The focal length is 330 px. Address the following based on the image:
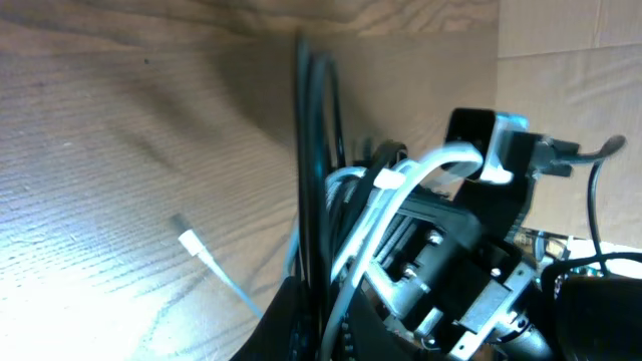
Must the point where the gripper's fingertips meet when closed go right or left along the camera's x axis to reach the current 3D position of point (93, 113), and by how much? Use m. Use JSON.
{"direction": "left", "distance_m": 0.147}

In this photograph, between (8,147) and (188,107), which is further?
(188,107)

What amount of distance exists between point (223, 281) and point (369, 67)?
296mm

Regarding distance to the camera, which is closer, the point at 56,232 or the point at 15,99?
the point at 15,99

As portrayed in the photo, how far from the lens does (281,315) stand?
0.07 meters

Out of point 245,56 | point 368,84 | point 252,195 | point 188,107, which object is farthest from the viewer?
point 368,84

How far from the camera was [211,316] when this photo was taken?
29.4cm

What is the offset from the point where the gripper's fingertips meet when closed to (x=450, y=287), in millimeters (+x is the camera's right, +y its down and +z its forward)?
(65, 20, 68)

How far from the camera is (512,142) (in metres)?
0.17

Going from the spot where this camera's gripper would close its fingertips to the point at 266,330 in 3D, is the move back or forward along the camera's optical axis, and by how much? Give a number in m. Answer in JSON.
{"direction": "back", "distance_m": 0.032}

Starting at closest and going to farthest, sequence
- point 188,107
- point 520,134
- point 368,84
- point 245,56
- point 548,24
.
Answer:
point 520,134, point 188,107, point 245,56, point 368,84, point 548,24

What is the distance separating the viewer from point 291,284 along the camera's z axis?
0.09 metres

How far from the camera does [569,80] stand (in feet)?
2.17

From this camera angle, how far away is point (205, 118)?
0.26 m

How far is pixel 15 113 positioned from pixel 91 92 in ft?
0.13

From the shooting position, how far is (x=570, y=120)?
0.68m

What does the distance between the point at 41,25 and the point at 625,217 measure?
93.8cm

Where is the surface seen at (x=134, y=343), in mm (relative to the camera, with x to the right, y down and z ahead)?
(-146, 125, 249)

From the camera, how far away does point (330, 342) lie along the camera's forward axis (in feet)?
0.26

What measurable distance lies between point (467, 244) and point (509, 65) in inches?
28.28

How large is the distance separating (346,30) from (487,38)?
45.4cm

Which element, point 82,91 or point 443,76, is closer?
point 82,91

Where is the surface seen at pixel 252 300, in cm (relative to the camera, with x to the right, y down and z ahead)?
(-7.1, 12.0, 32.6)

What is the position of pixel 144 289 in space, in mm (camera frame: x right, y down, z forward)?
(-137, 83, 248)

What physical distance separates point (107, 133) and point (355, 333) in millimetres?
222

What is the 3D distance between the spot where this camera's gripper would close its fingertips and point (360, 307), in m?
0.02

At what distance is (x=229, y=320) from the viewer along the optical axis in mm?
309
